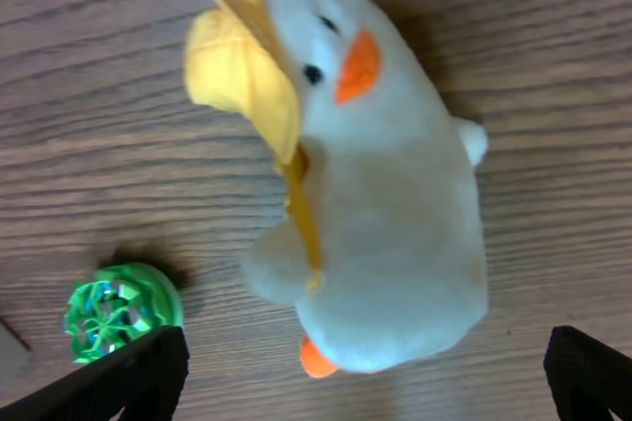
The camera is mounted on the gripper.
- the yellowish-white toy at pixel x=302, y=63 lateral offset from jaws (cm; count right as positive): -1.4
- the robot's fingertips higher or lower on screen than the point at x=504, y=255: lower
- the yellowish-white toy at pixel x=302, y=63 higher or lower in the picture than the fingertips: higher
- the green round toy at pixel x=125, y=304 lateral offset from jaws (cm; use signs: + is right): -10.6
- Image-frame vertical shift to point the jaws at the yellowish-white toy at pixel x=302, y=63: up
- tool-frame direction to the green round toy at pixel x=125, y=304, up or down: down
